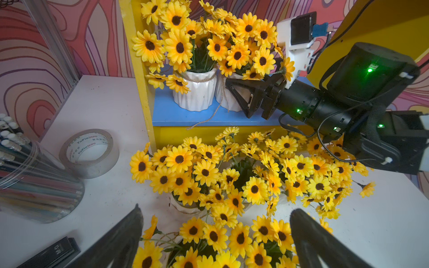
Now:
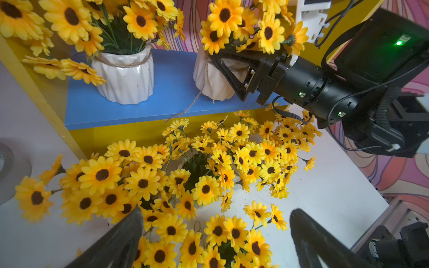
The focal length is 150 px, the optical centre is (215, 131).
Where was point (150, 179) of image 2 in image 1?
[210, 170]
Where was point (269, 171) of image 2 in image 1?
[317, 187]
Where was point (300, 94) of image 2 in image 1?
moved
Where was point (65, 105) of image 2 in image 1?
[153, 108]
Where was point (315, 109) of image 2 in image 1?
moved
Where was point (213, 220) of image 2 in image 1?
[259, 220]
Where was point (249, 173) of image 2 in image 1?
[294, 185]
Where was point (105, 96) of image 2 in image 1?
[178, 104]
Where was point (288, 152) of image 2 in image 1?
[340, 171]
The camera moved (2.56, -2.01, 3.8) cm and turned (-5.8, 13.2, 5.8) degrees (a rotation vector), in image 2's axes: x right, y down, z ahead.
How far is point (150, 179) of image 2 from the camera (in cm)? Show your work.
Match in image 1: (210, 170)
Lens distortion: small
Without the rotation = (210, 170) rotated by (5.8, -13.2, -5.8) degrees = (178, 157)
Parallax in x = 178 - 150 = 28 px
Pixels from centre = 178 - 215 = -37 px
Depth = (focal length * move right - pixels from centre * move ahead) / parallax = (150 * 2.56 - (-37) * 3.8) / 28 = (384 - (-140.6)) / 28 = 524.6 / 28 = 18.7 cm
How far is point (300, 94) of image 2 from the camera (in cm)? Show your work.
Match in image 1: it moved, so can't triangulate
Depth by eye: about 21.6 cm
